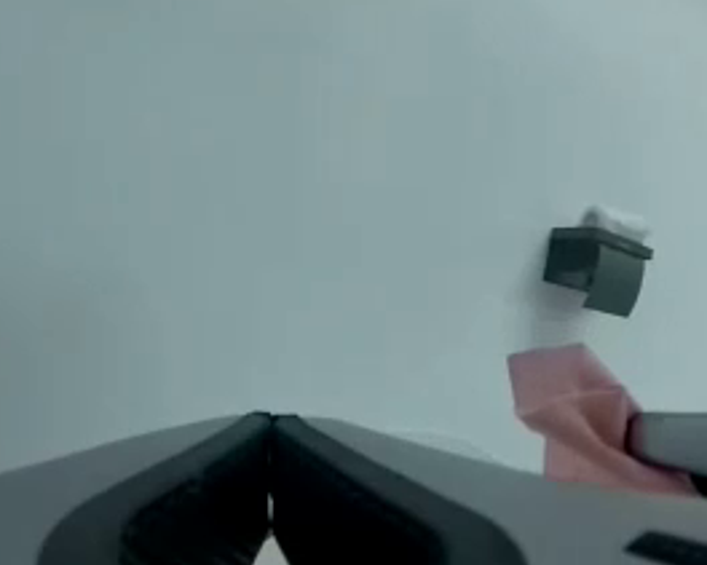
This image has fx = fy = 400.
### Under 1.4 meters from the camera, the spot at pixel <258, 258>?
Yes

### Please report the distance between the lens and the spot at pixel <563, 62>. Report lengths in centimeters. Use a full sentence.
Looking through the camera, the spot at pixel <563, 62> is about 73 centimeters away.

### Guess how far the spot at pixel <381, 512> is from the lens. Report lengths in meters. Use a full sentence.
The z-distance from the camera to the spot at pixel <381, 512> is 0.08 meters.

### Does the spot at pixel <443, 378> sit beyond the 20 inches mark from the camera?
Yes

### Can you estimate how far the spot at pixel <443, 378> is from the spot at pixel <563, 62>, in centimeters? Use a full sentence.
Going straight from the spot at pixel <563, 62> to the spot at pixel <443, 378> covers 66 centimeters.

